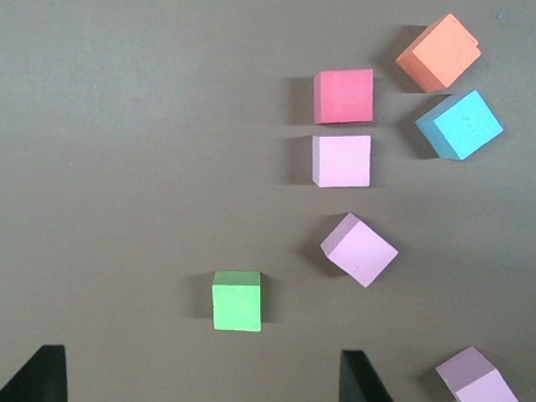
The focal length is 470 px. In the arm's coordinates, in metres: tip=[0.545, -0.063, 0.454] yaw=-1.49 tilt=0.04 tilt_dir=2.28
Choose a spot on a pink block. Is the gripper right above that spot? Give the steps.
Pink block: at (355, 247)
Going straight down, the gripper lands at: (236, 206)
Gap right in the picture: about 0.145 m
Gap up in the picture: about -0.045 m
Picture right, in the arm's axes = (cos(yaw), sin(yaw)) = (cos(-1.49), sin(-1.49)) = (0.081, -0.997)
Picture up, in the arm's axes = (-sin(yaw), cos(yaw)) = (0.997, 0.081)
Move = gap right * picture right + gap up * picture up = 0.145 * (0.081, -0.997) + (-0.045) * (0.997, 0.081) = (-0.033, -0.148) m
New position = tip + move = (0.545, -0.063) + (-0.033, -0.148) = (0.512, -0.211) m
Length of the move = sqrt((-0.033)^2 + (-0.148)^2) = 0.152 m
Lined up (within 0.02 m)? 0.152 >= 0.02, so no
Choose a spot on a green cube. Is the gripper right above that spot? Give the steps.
Green cube: at (235, 288)
Going straight down, the gripper lands at: (236, 206)
Gap right in the picture: about -0.002 m
Gap up in the picture: about -0.094 m
Picture right, in the arm's axes = (cos(yaw), sin(yaw)) = (cos(-1.49), sin(-1.49)) = (0.081, -0.997)
Picture up, in the arm's axes = (-sin(yaw), cos(yaw)) = (0.997, 0.081)
Move = gap right * picture right + gap up * picture up = -0.002 * (0.081, -0.997) + (-0.094) * (0.997, 0.081) = (-0.094, -0.006) m
New position = tip + move = (0.545, -0.063) + (-0.094, -0.006) = (0.451, -0.069) m
Length of the move = sqrt((-0.094)^2 + (-0.006)^2) = 0.094 m
Lined up (within 0.02 m)? 0.094 >= 0.02, so no
